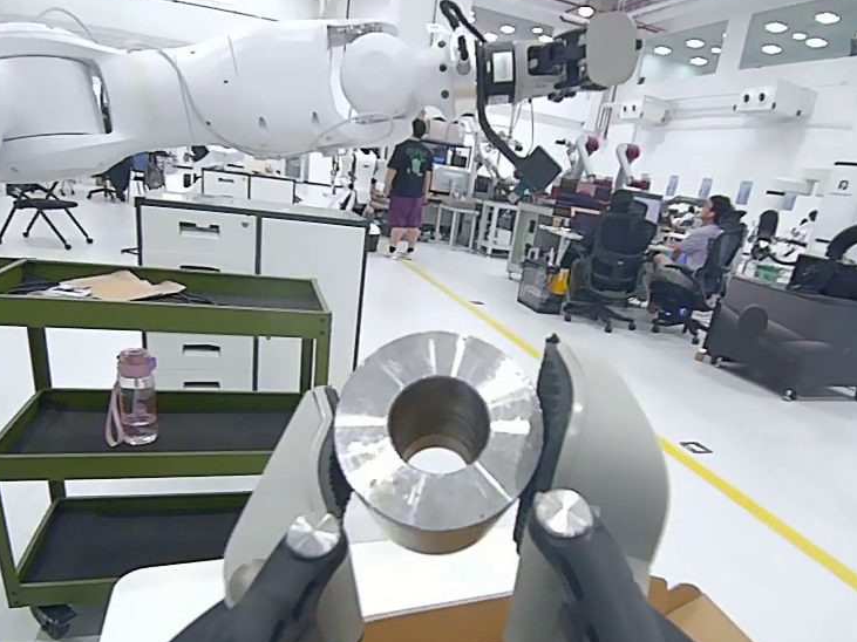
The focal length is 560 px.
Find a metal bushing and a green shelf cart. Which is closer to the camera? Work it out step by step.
Metal bushing: pixel (427, 510), depth ~ 10.2 cm
Green shelf cart: pixel (88, 540), depth ~ 134.4 cm
Comparison: 10.2 < 134.4
Closer: metal bushing
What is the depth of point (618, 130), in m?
6.165
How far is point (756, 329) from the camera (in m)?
3.319
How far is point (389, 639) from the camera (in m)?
0.543
